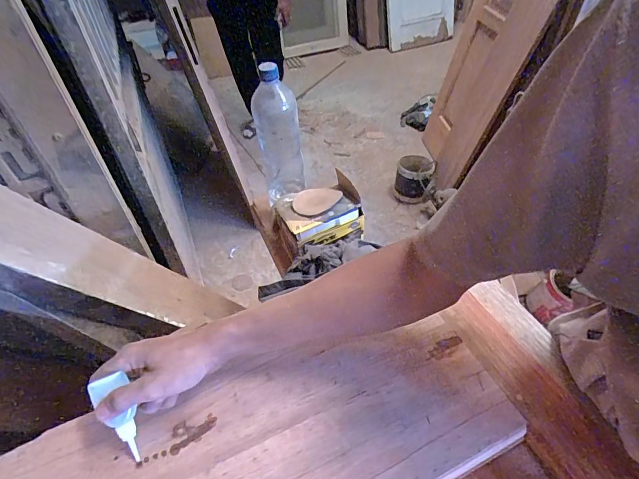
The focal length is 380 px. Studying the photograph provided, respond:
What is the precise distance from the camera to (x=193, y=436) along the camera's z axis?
393 millimetres

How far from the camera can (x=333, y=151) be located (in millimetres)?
2596

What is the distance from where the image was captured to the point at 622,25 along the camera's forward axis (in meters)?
0.196

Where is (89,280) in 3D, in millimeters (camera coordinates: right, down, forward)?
(-354, 64, 590)

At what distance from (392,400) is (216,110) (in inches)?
53.70

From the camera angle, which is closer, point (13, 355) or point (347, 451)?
point (347, 451)

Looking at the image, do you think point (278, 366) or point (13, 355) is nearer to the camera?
point (278, 366)

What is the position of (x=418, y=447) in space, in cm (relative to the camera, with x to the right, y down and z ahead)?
(9.8, 20.7, 37.9)

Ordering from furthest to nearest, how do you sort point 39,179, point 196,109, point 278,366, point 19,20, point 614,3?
point 196,109
point 39,179
point 19,20
point 278,366
point 614,3

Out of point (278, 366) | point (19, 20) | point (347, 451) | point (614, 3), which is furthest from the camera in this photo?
point (19, 20)

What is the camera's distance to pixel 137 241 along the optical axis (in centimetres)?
83.5

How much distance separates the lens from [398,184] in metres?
2.027

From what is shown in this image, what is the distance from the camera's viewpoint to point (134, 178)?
859mm

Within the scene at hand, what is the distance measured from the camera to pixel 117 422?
374 mm

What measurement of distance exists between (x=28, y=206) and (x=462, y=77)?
7.767 ft

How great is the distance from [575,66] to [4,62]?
0.707 meters

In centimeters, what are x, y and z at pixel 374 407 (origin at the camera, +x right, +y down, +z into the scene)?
(5.8, 17.9, 40.6)

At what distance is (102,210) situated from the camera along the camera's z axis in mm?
759

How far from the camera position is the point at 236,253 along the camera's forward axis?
6.276 feet

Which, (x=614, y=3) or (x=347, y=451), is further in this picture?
(x=347, y=451)

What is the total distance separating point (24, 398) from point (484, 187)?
3.010ft

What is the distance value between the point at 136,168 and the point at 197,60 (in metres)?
0.705

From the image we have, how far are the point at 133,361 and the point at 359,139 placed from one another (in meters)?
2.525
